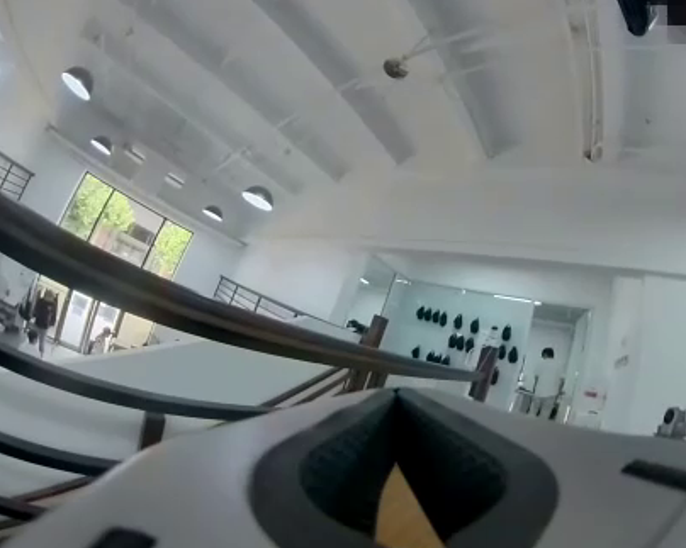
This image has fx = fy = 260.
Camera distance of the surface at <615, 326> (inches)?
80.3 in

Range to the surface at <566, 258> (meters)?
1.750 m

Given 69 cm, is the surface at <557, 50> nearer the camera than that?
No

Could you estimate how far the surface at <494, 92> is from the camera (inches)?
78.9 in

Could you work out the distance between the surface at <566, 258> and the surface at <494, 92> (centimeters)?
188.4 cm

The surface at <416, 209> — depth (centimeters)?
321.7 cm

